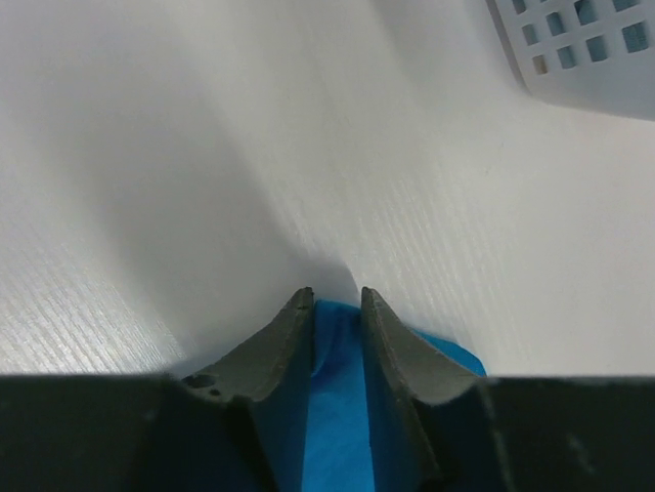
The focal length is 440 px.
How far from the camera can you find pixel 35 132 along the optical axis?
12.5cm

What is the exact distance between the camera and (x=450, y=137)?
163mm

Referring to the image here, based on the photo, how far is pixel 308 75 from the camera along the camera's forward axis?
0.145 m

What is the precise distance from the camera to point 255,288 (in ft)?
0.486

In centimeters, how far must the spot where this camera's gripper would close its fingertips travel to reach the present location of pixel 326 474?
6.5

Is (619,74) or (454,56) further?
(454,56)

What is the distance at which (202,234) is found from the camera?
14.1 centimetres

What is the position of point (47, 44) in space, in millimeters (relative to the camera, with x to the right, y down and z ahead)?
(-77, -55, 123)

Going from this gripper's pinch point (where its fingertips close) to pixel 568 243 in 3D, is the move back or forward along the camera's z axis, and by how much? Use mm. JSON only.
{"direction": "forward", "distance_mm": 36}

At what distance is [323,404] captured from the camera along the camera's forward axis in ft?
0.503

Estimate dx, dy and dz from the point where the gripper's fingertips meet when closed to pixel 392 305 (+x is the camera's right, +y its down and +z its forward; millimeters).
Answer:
(21, 5, 15)

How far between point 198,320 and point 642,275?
198mm

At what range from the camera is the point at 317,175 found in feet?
0.492

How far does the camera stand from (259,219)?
0.146m

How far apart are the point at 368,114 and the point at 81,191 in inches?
3.68

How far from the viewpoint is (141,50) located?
5.12 inches

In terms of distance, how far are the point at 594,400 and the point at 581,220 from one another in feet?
0.587

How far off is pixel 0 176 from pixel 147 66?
0.051 metres

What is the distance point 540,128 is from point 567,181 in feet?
0.086

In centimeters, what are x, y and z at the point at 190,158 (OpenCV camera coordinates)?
(-4.2, -2.7, 13.7)

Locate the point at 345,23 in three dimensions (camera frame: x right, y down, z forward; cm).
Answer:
(0.6, -7.4, 14.7)

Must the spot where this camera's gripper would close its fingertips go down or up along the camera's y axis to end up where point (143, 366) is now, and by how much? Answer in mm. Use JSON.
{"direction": "down", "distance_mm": 20}

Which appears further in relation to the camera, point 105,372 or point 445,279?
point 445,279

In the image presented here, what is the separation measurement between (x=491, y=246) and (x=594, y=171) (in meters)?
0.060

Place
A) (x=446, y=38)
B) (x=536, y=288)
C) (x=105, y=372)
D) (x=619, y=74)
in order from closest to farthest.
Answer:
(x=619, y=74) < (x=105, y=372) < (x=446, y=38) < (x=536, y=288)

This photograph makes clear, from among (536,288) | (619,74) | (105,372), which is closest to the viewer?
(619,74)
